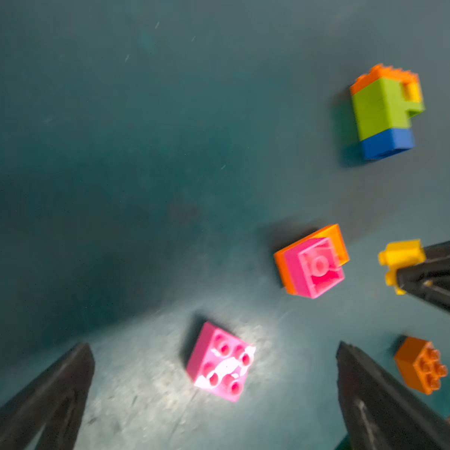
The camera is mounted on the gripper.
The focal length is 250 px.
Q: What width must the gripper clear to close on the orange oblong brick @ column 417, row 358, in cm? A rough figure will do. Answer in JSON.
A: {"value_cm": 4}
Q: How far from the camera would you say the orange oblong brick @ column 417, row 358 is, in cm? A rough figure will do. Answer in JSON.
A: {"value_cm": 23}
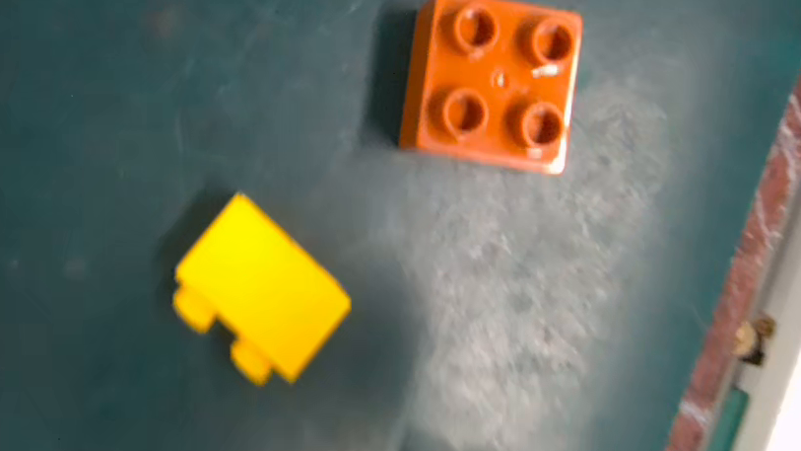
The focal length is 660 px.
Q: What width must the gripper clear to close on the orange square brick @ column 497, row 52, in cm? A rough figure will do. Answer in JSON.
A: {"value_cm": 3}
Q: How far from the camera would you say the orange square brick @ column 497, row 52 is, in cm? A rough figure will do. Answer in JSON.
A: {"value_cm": 13}
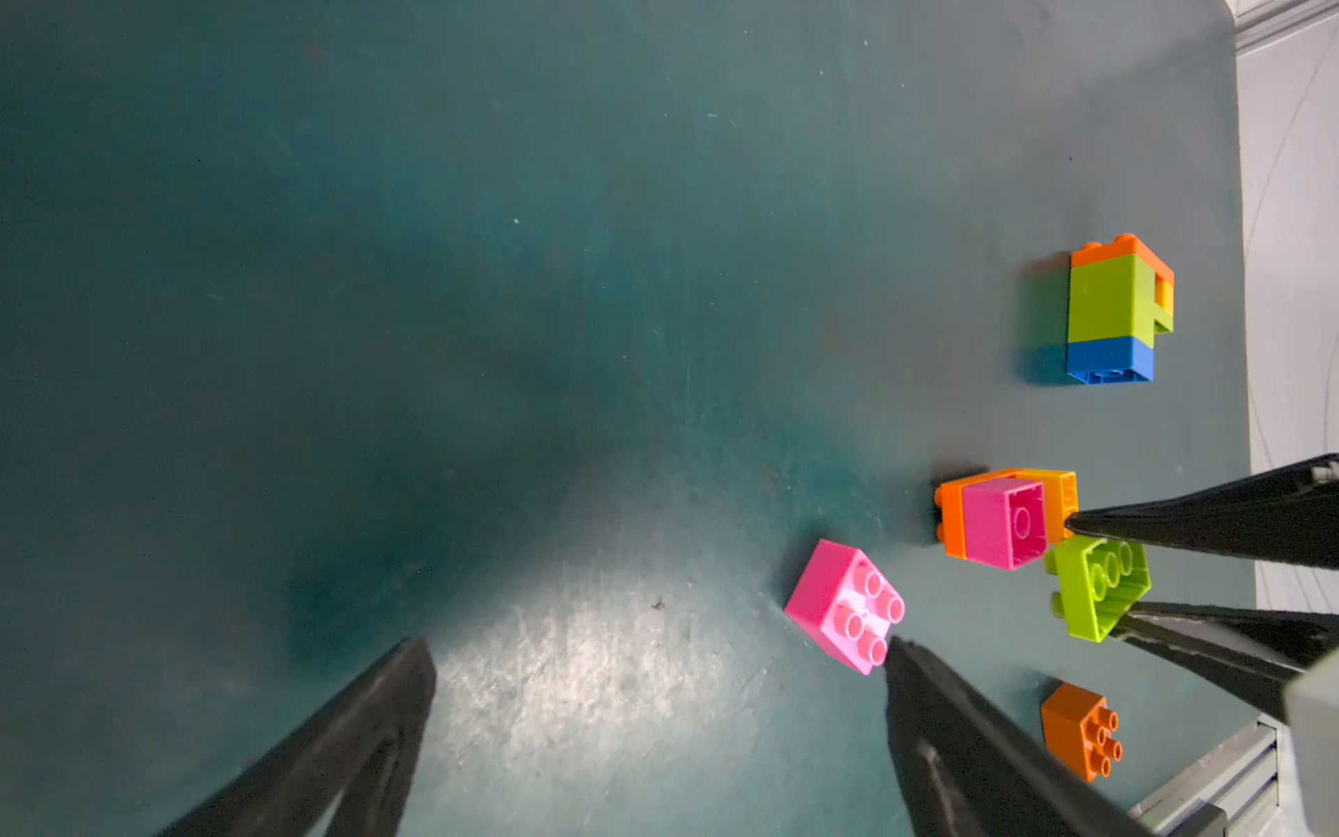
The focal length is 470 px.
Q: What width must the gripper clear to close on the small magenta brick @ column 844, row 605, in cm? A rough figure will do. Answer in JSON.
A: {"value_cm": 4}
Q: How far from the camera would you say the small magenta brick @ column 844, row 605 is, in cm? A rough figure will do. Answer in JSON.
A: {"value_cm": 17}
